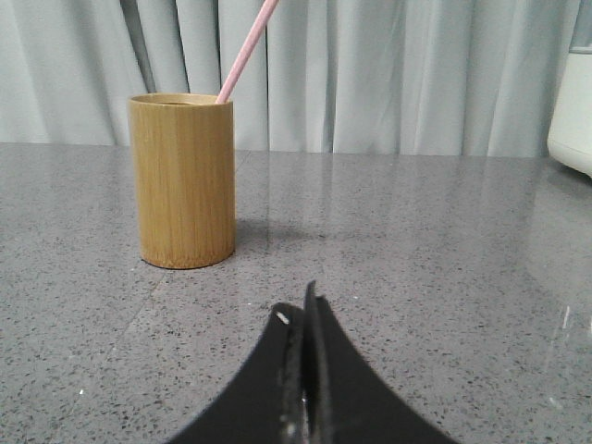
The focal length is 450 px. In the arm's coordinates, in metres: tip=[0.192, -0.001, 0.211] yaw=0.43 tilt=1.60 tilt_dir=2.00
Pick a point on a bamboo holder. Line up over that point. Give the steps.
Bamboo holder: at (181, 131)
Going straight down, the gripper lands: below the image
Gap right in the image ≈ -0.084 m
Gap up in the image ≈ 0.229 m
Image right, in the arm's axes = (cos(yaw), sin(yaw)) = (cos(0.43), sin(0.43)) = (0.909, 0.417)
Image up, in the arm's axes = (-sin(yaw), cos(yaw)) = (-0.417, 0.909)
Move = gap right × image right + gap up × image up = -0.084 × (0.909, 0.417) + 0.229 × (-0.417, 0.909) = (-0.172, 0.173) m
Goal = tip + move = (0.192, -0.001) + (-0.172, 0.173) = (0.020, 0.172) m
Length of the move = √((-0.172)² + 0.173²) = 0.244 m
Lined up already (within 0.02 m)? 0.244 ≥ 0.02, so no
